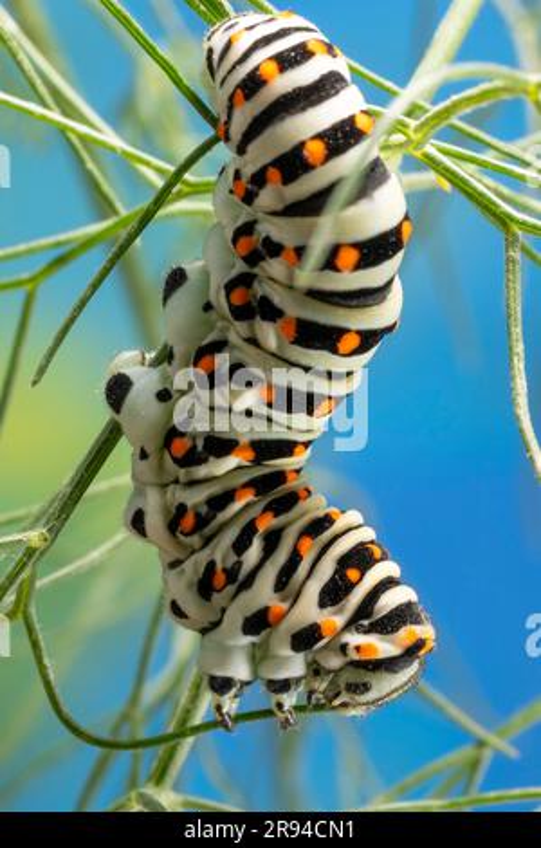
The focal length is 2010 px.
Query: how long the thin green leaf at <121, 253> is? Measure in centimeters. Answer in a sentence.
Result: It's 1.5 cm long.
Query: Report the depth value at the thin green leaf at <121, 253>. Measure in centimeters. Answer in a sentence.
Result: The thin green leaf at <121, 253> sits about 9.8 cm away.
